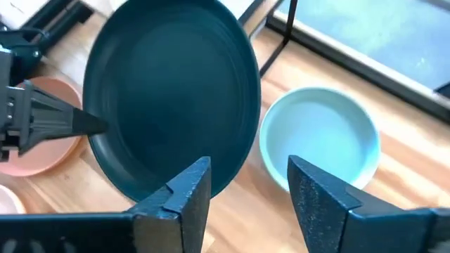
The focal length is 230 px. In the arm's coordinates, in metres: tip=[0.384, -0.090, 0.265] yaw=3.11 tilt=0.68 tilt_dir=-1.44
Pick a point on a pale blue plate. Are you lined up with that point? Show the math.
Pale blue plate: pixel (320, 137)
Going straight down, the gripper lands at: (257, 189)
Gap right in the image ≈ 0.107 m
Gap up in the image ≈ 0.083 m
Image right, in the arm's axes = (cos(yaw), sin(yaw)) = (cos(3.11), sin(3.11)) = (-1.000, 0.032)
Image up, in the arm's axes = (-sin(yaw), cos(yaw)) = (-0.032, -1.000)
Move = gap right * image right + gap up * image up = 0.107 * (-1.000, 0.032) + 0.083 * (-0.032, -1.000) = (-0.110, -0.080) m
New position = tip + move = (0.384, -0.090) + (-0.110, -0.080) = (0.274, -0.170) m
Length of the move = sqrt((-0.110)^2 + (-0.080)^2) = 0.136 m
Lined up (within 0.02 m)? 0.136 >= 0.02, so no
